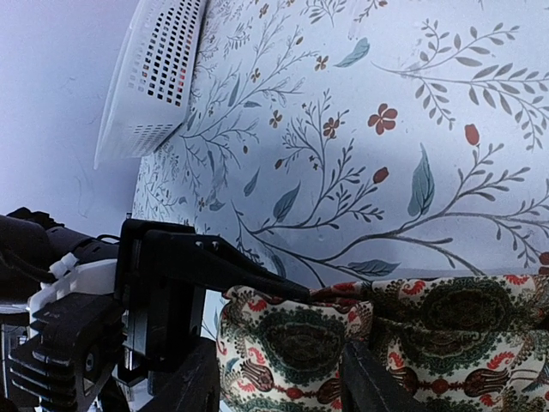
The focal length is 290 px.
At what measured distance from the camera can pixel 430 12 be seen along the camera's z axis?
0.376ft

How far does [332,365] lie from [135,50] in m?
0.365

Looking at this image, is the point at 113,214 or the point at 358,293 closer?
the point at 358,293

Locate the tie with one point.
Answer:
(299, 336)

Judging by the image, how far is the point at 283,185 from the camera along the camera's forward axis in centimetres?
19.6

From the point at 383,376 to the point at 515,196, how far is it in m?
0.081

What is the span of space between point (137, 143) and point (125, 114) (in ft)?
0.363

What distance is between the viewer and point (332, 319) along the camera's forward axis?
0.328ft

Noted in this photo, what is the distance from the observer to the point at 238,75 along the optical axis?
269 millimetres

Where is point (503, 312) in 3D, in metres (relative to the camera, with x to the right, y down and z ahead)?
(0.077, 0.037, 0.074)

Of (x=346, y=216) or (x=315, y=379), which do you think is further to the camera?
(x=346, y=216)

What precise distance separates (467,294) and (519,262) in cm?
2.5

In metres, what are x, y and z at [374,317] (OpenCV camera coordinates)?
(0.041, 0.047, 0.110)

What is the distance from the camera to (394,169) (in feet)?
0.429

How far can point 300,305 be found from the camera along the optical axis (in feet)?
0.342

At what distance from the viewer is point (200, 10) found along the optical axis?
0.384 metres

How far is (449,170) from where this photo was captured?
0.109 meters

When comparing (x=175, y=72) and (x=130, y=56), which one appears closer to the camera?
(x=130, y=56)
